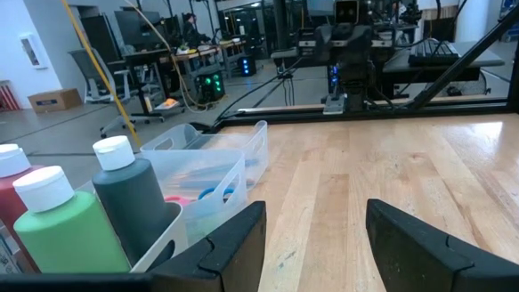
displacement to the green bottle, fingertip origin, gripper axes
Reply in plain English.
You'd move 16.0 centimetres left, 5.5 centimetres down and 6.7 centimetres forward.

